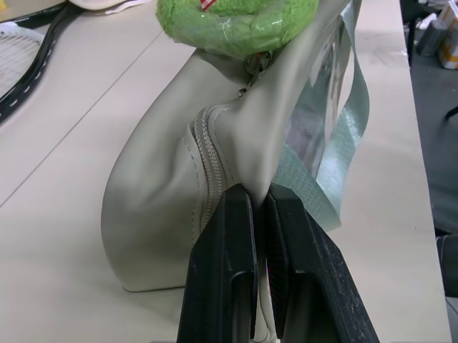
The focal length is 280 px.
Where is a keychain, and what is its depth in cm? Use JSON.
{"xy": [236, 22], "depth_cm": 11.7}
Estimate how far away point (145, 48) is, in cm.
42.4
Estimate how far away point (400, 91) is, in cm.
35.8
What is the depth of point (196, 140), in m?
0.108
